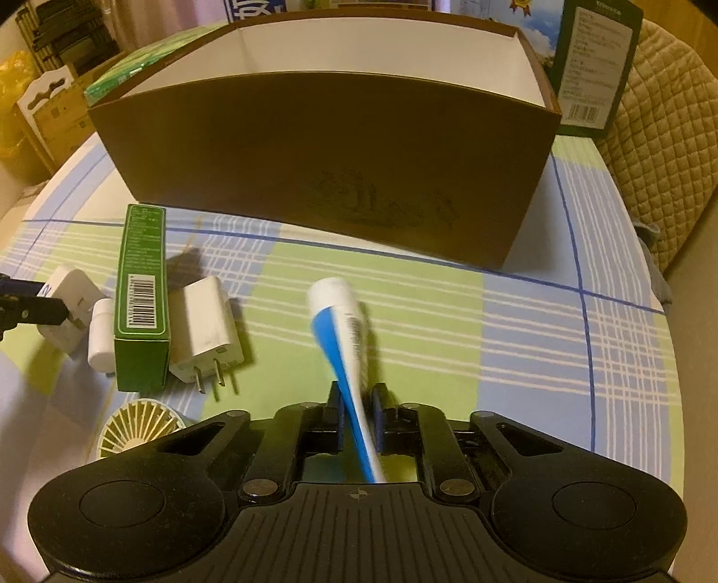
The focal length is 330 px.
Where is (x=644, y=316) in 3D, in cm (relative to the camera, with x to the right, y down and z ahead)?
(21.5, 0.4, 18.4)

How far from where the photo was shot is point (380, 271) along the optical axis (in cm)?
21.6

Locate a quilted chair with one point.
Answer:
(664,134)

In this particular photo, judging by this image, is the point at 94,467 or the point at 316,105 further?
the point at 316,105

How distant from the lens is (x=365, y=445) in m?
0.114

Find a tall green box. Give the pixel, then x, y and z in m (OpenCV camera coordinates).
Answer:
(592, 67), at (0.250, -0.260, 0.219)

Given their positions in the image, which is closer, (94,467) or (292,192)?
(94,467)

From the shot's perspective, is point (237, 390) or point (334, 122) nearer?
point (334, 122)

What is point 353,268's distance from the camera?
218 millimetres

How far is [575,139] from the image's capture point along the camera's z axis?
302 mm

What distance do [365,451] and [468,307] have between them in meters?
0.119

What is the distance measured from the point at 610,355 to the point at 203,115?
301mm

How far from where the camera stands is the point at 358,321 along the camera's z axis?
14.8 cm

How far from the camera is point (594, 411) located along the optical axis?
156 mm

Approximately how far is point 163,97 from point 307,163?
11.1 cm

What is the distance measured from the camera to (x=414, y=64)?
300 mm

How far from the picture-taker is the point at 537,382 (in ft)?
0.557

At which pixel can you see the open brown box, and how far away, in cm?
(322, 166), 18.1 cm

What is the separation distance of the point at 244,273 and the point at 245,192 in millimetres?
60

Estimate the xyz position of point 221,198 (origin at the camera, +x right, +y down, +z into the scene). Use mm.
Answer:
(-107, -87, 236)
